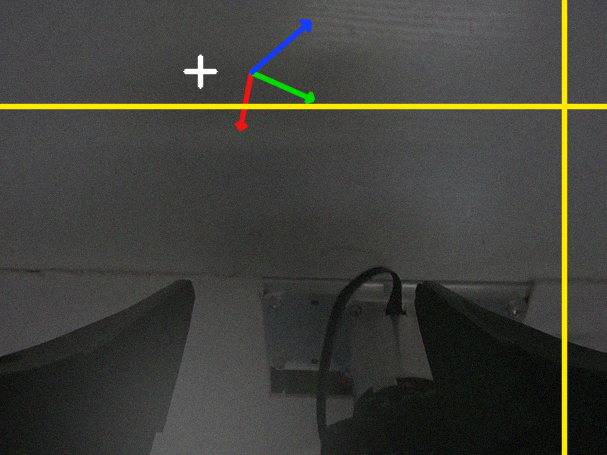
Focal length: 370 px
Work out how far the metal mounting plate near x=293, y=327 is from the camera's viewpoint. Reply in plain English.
Somewhere near 271 millimetres.
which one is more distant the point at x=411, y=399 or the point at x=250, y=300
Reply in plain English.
The point at x=250, y=300 is more distant.
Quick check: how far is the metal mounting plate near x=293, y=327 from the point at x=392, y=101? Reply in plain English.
Around 167 millimetres, point to point.
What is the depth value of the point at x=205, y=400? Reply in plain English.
The camera is 348 millimetres from the point at x=205, y=400.
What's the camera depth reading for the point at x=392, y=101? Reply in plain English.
It's about 230 millimetres away.
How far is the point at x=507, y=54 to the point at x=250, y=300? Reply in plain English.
Roughly 238 millimetres in a straight line.
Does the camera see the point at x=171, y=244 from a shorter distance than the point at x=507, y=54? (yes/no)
No
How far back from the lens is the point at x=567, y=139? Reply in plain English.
The point at x=567, y=139 sits about 234 millimetres away.
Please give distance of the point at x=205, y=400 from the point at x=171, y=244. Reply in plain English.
Looks like 164 millimetres.
